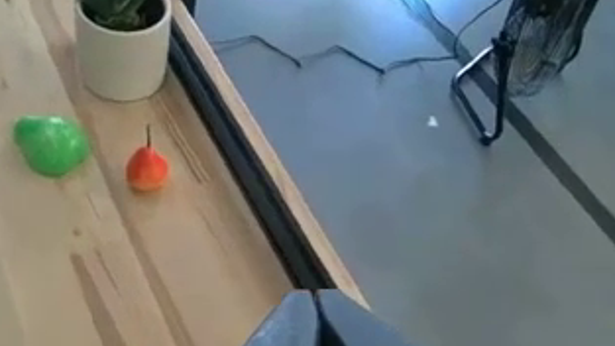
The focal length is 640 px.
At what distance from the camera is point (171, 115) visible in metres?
0.537

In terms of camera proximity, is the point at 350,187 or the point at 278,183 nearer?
the point at 278,183

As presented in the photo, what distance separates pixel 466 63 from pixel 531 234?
0.674 metres

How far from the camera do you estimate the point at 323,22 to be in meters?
2.126

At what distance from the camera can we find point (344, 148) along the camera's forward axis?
1784 millimetres

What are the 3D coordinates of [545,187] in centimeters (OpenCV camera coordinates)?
(68.0, 4.5, 187.7)

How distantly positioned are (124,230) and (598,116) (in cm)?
201.3

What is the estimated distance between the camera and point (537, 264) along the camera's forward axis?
168.9cm

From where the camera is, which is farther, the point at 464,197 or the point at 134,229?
the point at 464,197

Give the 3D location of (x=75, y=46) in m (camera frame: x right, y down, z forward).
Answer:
(-0.209, -0.114, 0.562)

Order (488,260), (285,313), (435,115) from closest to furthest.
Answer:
(285,313), (488,260), (435,115)

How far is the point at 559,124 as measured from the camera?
2.075 meters

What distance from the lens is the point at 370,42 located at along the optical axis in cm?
211.4

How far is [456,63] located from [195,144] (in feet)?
5.772

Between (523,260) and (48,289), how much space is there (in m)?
1.479

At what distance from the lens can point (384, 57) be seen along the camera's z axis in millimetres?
2079

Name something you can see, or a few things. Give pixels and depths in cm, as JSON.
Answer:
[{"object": "pot", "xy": [120, 36], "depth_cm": 48.0}]

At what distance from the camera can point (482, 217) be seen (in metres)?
1.746
